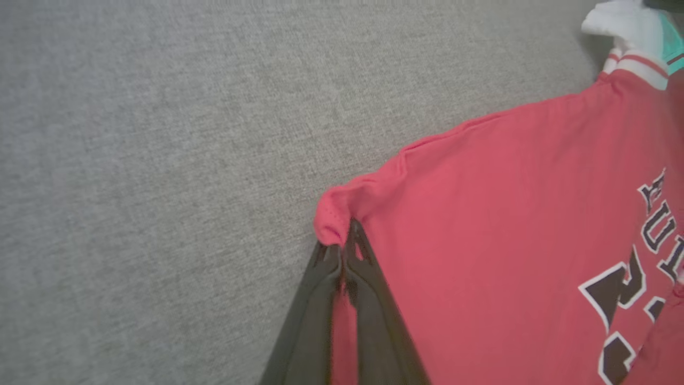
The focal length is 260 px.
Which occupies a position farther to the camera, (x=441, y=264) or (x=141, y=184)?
(x=441, y=264)

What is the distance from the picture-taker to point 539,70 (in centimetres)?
17.0

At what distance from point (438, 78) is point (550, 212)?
9.7 centimetres

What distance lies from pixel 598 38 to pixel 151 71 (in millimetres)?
334

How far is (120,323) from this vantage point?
0.267 feet

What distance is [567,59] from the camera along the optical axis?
186 millimetres

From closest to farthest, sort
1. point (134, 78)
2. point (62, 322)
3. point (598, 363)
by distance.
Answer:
point (62, 322) → point (134, 78) → point (598, 363)

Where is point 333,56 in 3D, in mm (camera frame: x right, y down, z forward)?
(-4, -71, 124)

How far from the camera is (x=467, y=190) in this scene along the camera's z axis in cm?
12.9

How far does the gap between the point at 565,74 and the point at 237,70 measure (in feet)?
0.723

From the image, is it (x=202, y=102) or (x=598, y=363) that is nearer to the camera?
(x=202, y=102)

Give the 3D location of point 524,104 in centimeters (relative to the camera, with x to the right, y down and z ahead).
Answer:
(11.3, -6.2, 15.8)

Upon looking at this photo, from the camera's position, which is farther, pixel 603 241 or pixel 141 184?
pixel 603 241

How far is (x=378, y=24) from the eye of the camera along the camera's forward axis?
13.7 cm

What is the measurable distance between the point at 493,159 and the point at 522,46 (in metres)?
0.099

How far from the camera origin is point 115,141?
0.091m

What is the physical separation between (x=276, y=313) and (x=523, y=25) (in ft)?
0.791

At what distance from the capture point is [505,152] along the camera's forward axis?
0.141 metres

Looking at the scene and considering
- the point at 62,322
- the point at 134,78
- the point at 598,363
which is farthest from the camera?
the point at 598,363

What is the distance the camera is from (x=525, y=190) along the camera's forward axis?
140mm

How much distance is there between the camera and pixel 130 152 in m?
0.091

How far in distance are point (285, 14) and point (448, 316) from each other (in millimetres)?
158

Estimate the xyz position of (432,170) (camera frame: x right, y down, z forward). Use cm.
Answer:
(4.3, -1.6, 12.6)
